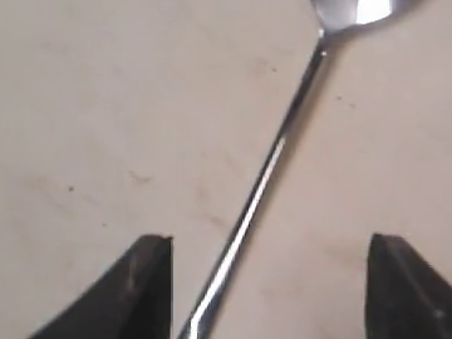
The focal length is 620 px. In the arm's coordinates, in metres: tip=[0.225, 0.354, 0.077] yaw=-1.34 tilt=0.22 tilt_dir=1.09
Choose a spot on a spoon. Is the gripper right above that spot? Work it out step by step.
Spoon: at (289, 116)
Where the gripper would land: (311, 157)
Error right in the picture ≈ -0.007 m
Error up in the picture ≈ 0.013 m
Picture right, in the arm's axes = (cos(yaw), sin(yaw)) = (cos(-1.34), sin(-1.34)) = (0.229, -0.973)
Picture up, in the arm's axes = (-sin(yaw), cos(yaw)) = (0.973, 0.229)
Move = error right × picture right + error up × picture up = -0.007 × (0.229, -0.973) + 0.013 × (0.973, 0.229) = (0.011, 0.010) m
Goal = tip + move = (0.225, 0.354) + (0.011, 0.010) = (0.236, 0.364) m
Distance to move = √(0.011² + 0.010²) = 0.015 m
Lined up (within 0.02 m)? 0.015 < 0.02, so yes
